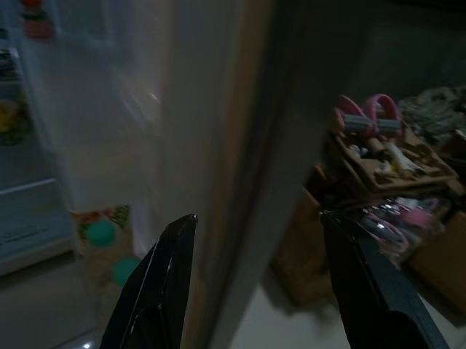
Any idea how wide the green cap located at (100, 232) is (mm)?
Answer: about 26 mm
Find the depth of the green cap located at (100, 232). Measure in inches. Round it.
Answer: about 11 in
